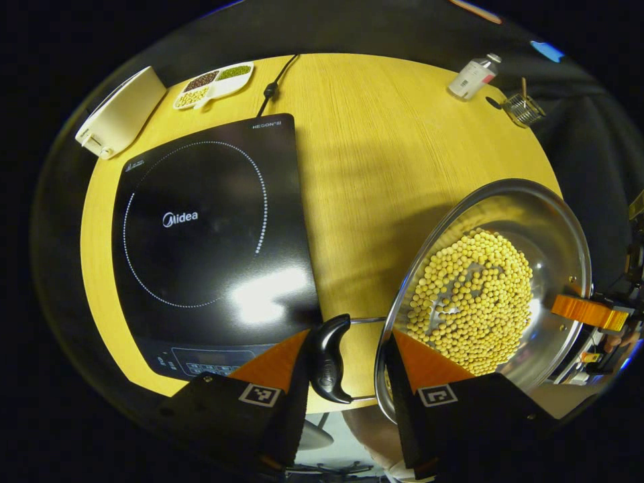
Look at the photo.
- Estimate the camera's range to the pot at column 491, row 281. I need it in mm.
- 166 millimetres.
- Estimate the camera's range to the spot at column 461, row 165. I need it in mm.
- 221 millimetres.
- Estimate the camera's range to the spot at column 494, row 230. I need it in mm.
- 164 millimetres.
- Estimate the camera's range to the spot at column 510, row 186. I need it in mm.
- 117 millimetres.
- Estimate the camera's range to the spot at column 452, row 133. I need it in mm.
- 229 millimetres.
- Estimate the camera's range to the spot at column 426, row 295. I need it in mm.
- 173 millimetres.
